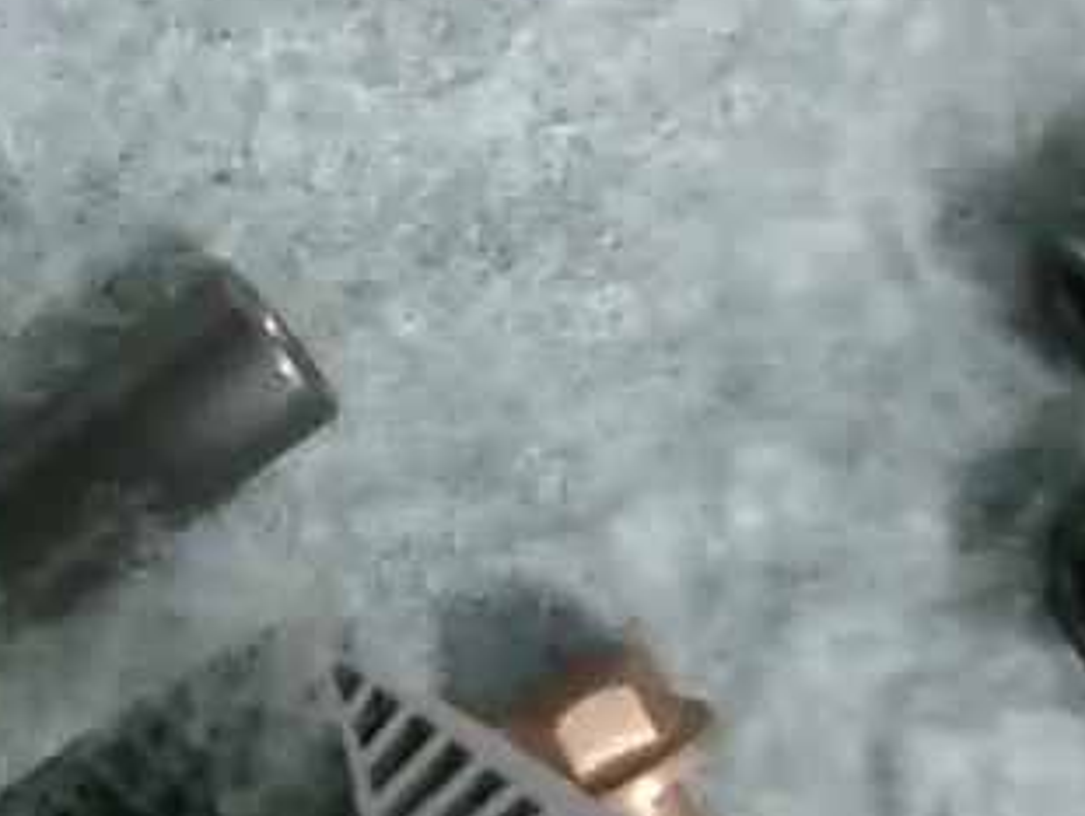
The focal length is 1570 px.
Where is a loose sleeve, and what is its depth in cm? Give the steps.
Pixel: (141, 439)
Edges: (74, 368), (188, 520)
Apparent size = √((188 - 74)² + (520 - 368)²) = 190 px
Real size ≈ 1.8 cm
Distance = focal length × real size / apparent size = 1570 × 1.8 / 190 = 14.9 cm
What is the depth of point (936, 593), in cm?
14.7
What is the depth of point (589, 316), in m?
0.150
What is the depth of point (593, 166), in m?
0.149
